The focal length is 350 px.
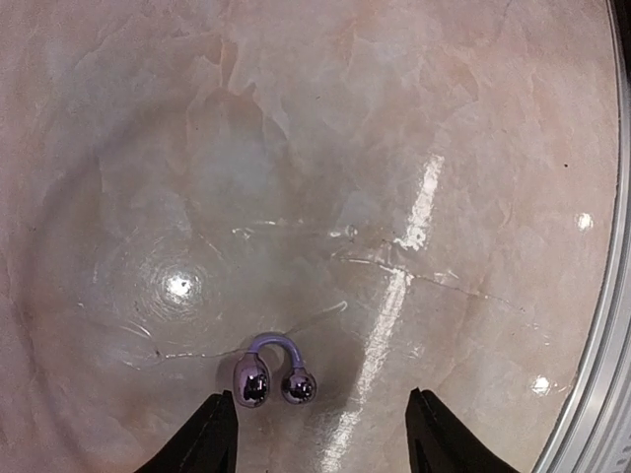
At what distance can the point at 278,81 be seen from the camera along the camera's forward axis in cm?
12.3

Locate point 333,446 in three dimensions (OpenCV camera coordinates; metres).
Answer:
(0.007, 0.084, 0.122)

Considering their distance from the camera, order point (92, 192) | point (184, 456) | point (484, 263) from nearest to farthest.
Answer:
point (184, 456)
point (92, 192)
point (484, 263)

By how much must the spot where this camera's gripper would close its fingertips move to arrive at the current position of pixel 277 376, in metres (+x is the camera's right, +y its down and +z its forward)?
(-0.016, 0.000, 0.026)

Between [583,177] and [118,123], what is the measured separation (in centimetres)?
22.0

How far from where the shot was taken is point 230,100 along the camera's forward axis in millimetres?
120

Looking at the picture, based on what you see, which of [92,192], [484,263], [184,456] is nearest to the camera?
[184,456]

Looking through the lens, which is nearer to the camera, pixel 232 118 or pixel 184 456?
pixel 184 456

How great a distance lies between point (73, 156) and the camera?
0.110m

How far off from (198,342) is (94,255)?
5.1cm

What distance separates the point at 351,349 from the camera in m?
0.124

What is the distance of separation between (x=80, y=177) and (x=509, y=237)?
0.177m

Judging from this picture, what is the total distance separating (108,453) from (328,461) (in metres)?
0.093

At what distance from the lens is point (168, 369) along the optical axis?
4.48 inches

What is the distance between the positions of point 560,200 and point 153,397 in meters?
0.200

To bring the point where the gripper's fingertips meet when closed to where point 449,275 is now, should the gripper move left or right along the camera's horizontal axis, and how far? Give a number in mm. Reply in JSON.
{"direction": "right", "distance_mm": 51}

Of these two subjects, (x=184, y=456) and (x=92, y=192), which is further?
(x=92, y=192)

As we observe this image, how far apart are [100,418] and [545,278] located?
0.205m

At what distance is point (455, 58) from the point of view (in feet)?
0.445

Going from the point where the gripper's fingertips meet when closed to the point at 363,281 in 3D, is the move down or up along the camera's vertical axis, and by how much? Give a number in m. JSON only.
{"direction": "up", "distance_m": 0.035}

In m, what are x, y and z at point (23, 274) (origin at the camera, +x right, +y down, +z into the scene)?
(-0.119, 0.015, 0.105)

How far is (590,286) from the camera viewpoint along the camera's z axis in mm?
145

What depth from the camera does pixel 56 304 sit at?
10.8cm

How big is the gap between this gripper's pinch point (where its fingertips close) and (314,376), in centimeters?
2.8

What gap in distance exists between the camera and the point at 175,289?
0.379ft

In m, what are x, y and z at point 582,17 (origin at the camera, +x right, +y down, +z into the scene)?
(0.183, -0.151, 0.156)
